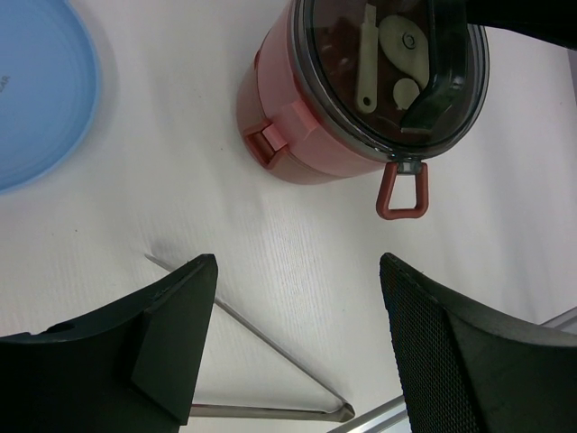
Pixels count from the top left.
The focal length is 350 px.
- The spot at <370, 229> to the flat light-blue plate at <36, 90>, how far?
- About 13.7 inches, straight-line.
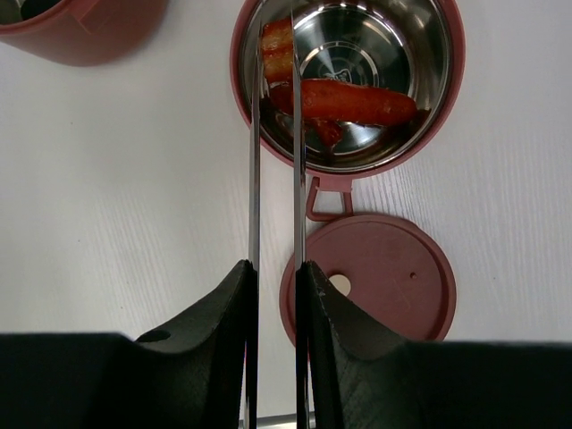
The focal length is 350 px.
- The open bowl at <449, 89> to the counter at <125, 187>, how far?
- About 10.3 inches, straight-line.
